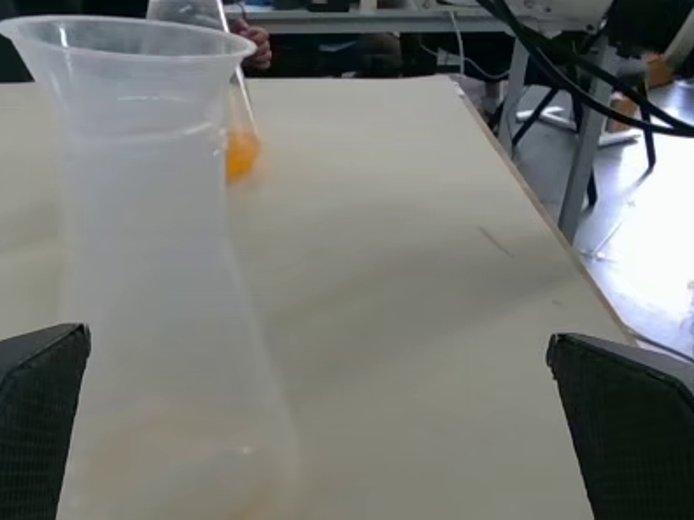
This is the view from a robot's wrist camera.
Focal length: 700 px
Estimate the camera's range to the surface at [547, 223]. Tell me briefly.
41.8 cm or so.
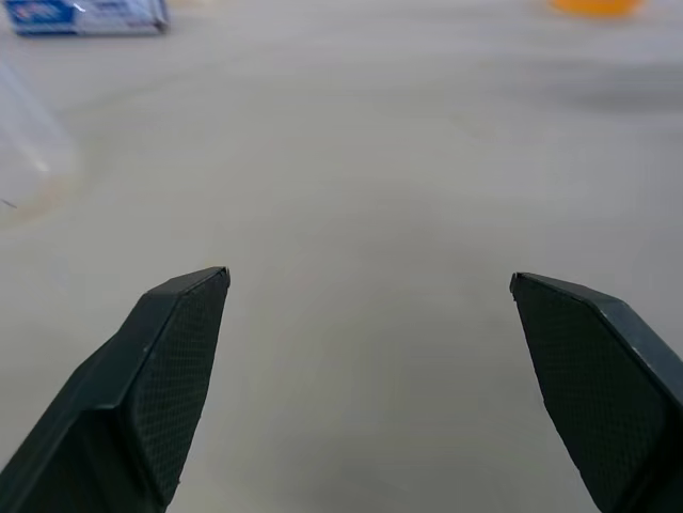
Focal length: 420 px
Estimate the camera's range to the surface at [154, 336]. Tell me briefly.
6.4 cm or so.
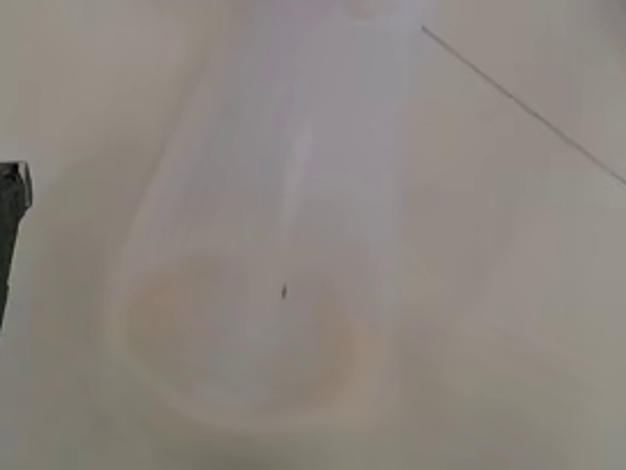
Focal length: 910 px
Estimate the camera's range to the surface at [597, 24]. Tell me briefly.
52.7 cm or so.
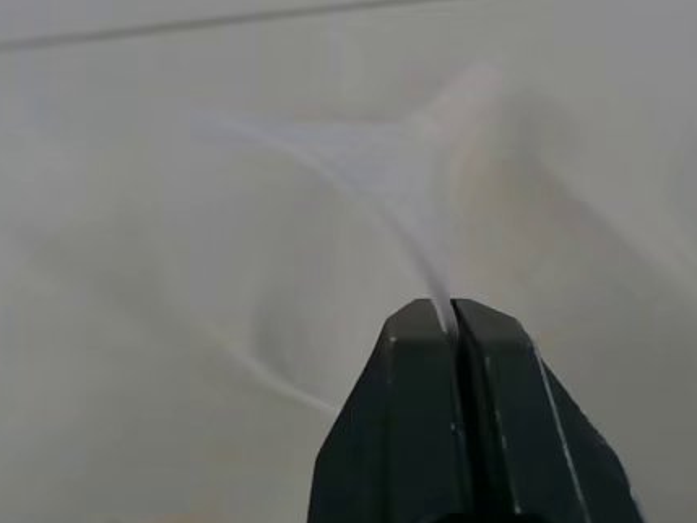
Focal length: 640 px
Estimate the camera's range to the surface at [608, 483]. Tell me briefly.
5.9 cm or so.
